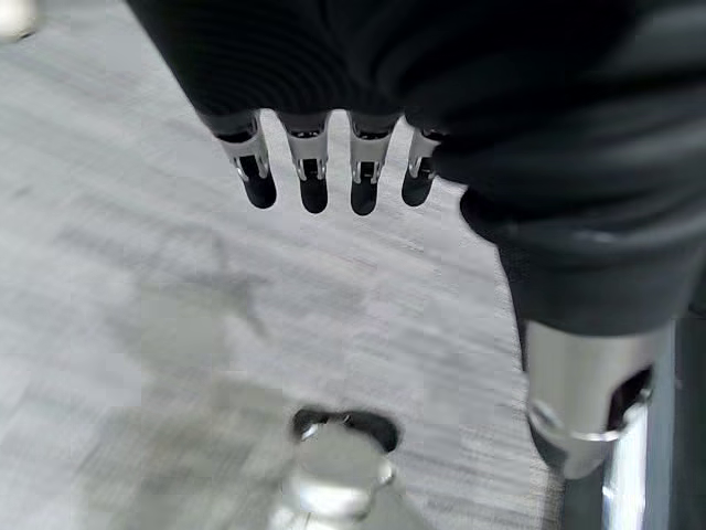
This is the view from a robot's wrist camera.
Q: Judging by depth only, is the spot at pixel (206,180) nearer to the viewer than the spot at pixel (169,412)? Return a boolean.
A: false
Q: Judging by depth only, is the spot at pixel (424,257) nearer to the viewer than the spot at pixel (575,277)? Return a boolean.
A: false
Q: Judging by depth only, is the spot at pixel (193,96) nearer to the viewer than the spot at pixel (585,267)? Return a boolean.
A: false
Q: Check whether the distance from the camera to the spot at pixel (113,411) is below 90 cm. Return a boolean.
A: true
